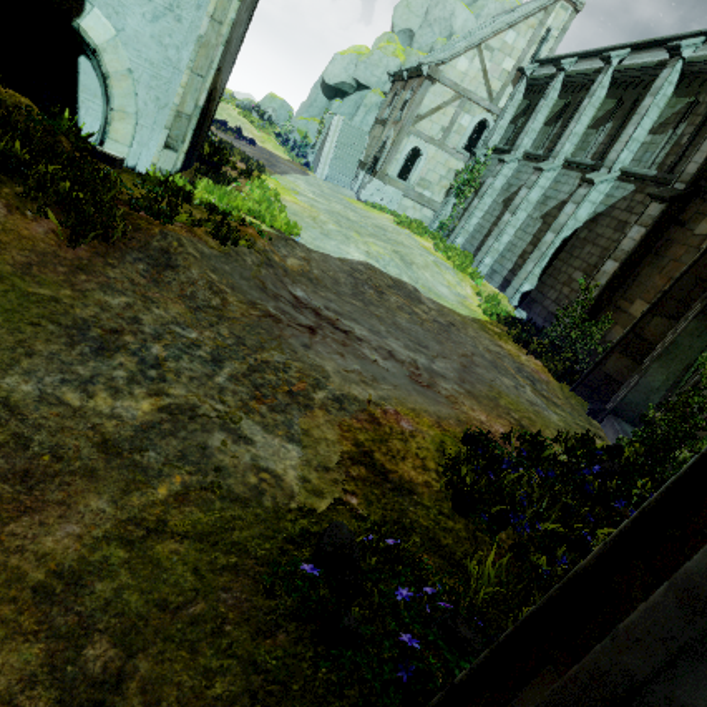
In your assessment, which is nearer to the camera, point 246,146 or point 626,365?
point 626,365

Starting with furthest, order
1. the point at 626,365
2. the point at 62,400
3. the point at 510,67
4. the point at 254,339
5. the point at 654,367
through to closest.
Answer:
the point at 510,67 > the point at 626,365 > the point at 654,367 > the point at 254,339 > the point at 62,400

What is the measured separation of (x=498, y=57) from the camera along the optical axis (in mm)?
26635

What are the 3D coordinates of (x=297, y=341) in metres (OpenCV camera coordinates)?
(-0.75, -0.18, 7.10)

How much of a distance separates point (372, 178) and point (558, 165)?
33.3 ft

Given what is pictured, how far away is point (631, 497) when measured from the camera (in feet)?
21.8

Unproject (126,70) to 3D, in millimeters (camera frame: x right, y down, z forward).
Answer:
(-3874, -4845, 8662)

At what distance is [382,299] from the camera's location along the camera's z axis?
11496mm

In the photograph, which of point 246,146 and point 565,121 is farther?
point 246,146

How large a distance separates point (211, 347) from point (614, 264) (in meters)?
13.5

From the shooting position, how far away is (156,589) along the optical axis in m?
3.13

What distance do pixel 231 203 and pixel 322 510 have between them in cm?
812

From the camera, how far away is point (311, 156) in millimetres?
35253

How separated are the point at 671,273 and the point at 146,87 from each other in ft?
43.8

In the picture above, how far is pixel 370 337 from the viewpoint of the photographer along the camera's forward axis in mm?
8755

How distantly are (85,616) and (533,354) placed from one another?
40.8 ft

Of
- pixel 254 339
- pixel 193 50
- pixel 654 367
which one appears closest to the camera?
pixel 254 339

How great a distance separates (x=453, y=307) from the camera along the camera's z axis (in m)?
14.7

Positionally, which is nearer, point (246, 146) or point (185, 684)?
point (185, 684)

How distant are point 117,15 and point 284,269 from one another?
196 inches

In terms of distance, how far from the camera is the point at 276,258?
9.58m

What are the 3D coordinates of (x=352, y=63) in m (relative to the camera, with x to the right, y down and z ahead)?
(-0.09, -22.53, 40.14)

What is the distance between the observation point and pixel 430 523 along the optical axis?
15.9 ft
